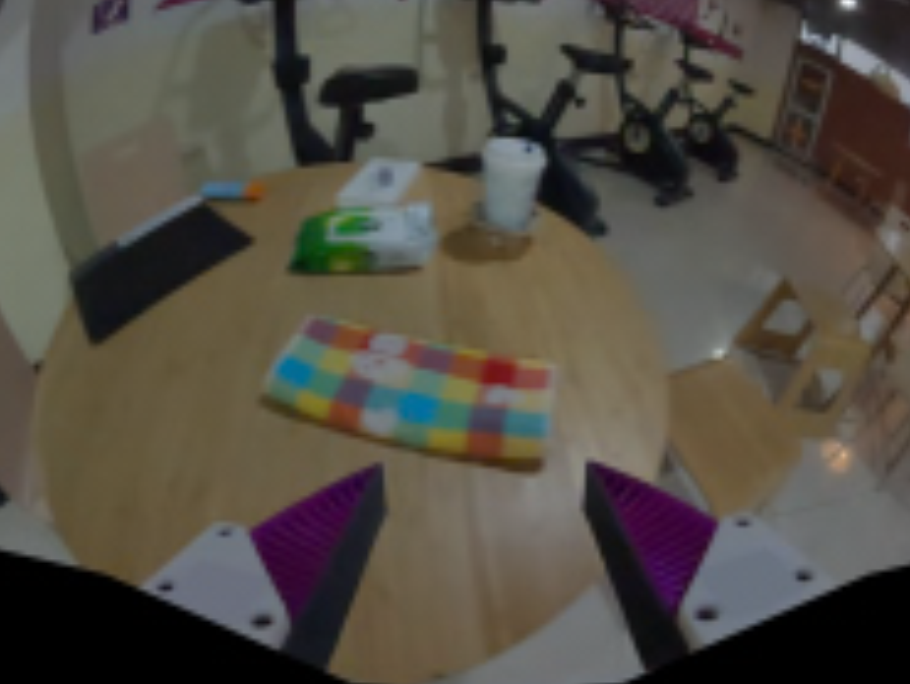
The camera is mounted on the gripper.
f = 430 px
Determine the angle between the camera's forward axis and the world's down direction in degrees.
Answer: Approx. 45 degrees
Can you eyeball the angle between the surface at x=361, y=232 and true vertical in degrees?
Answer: Approx. 86 degrees
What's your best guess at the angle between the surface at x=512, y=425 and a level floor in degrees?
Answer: Approx. 7 degrees
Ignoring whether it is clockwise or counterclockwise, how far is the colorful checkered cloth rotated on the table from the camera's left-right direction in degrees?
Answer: Approx. 11 degrees
